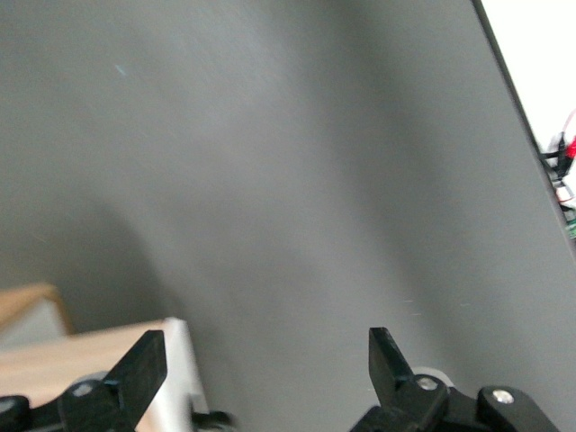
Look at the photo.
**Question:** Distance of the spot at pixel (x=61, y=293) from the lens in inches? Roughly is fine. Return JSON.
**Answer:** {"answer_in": 16}

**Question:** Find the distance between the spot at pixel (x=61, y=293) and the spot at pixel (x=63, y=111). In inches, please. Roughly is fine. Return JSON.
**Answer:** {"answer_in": 8}

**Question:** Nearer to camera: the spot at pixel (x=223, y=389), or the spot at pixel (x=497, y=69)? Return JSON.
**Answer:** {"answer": "spot at pixel (x=497, y=69)"}

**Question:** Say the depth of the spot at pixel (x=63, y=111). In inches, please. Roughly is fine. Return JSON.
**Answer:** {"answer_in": 14}

